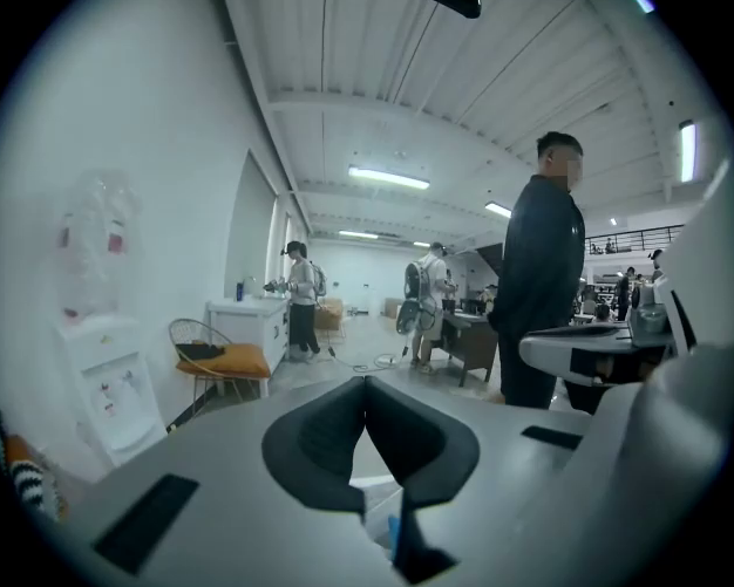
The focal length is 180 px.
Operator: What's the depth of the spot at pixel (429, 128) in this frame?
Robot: 1463 millimeters
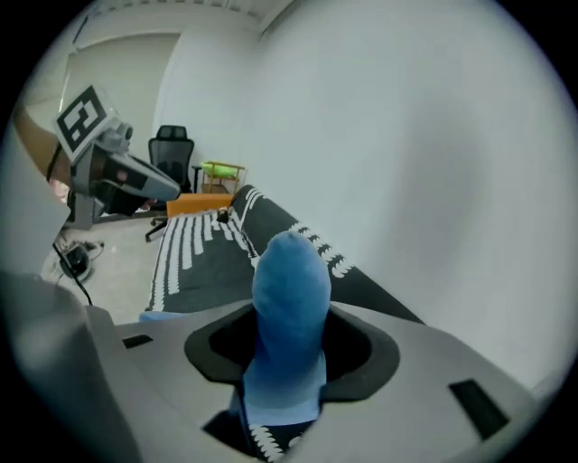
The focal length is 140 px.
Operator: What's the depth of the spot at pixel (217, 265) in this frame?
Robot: 621 millimeters
